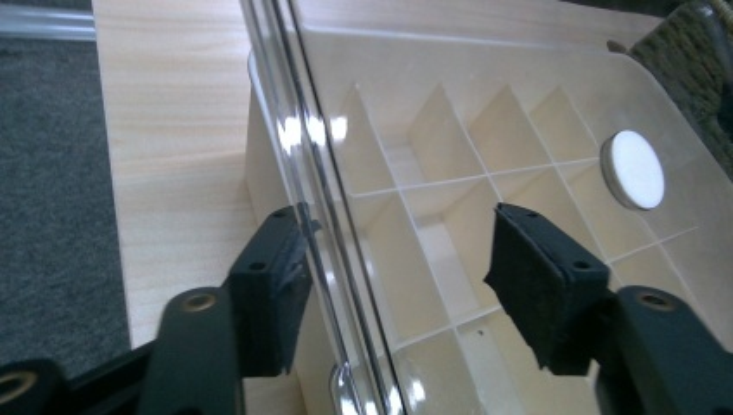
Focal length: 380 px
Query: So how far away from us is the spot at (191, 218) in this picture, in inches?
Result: Its depth is about 7.1 inches.
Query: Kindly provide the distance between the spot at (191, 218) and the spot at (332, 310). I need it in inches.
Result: 4.6 inches
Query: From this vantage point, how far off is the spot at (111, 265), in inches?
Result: Roughly 28.3 inches from the viewpoint.
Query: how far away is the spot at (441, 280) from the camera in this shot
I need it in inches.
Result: Its depth is about 8.5 inches.
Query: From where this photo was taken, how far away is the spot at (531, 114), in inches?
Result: The camera is 11.6 inches from the spot at (531, 114).
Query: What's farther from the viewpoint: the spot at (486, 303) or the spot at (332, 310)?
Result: I'd go with the spot at (486, 303).
